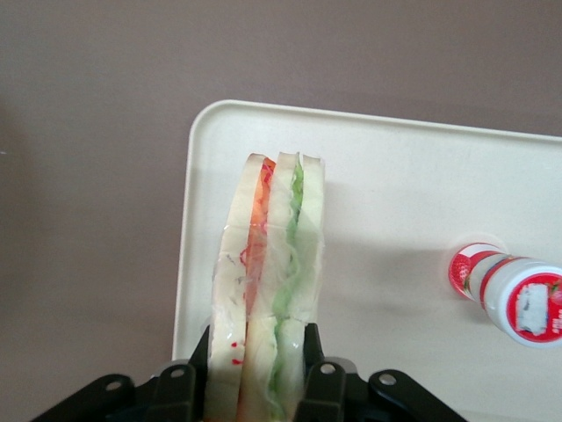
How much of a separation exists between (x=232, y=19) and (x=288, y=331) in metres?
0.249

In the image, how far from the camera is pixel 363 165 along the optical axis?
0.281m

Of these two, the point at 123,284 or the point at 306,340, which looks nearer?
the point at 306,340

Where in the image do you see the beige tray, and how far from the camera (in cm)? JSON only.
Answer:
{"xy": [395, 194], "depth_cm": 28.2}

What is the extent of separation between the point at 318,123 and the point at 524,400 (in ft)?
0.976

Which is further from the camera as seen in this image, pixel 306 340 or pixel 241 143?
pixel 241 143

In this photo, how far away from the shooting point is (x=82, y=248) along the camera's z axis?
30.3cm

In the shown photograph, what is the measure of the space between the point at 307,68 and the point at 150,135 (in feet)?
0.471

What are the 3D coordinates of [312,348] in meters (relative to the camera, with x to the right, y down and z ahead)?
(0.011, 0.052, 0.133)

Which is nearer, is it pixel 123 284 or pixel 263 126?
pixel 263 126

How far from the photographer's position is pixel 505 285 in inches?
8.30

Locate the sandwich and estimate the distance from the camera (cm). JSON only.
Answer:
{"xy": [268, 281], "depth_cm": 15.5}

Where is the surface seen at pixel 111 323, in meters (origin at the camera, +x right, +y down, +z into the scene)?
(-0.158, 0.099, 0.310)

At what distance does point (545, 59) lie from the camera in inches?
10.63

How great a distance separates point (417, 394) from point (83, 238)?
0.299m

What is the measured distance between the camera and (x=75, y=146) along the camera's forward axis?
293 millimetres

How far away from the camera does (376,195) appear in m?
0.283

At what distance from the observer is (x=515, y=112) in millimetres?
275

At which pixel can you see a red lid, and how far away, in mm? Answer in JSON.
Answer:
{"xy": [513, 296], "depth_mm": 208}

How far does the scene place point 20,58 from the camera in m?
0.286
